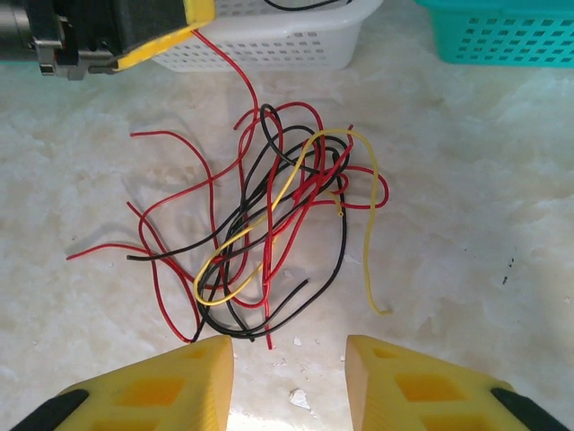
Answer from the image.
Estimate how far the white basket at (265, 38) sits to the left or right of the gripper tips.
1.4 cm to the left
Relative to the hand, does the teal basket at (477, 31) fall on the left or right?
Right
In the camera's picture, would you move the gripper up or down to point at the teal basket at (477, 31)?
Up
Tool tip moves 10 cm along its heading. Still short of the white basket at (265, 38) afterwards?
Yep
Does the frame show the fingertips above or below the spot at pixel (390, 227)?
Below
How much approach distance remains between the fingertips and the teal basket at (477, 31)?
20.4 cm
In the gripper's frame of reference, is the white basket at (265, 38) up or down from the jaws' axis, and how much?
7.9 cm up
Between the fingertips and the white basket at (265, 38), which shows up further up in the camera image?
The white basket at (265, 38)
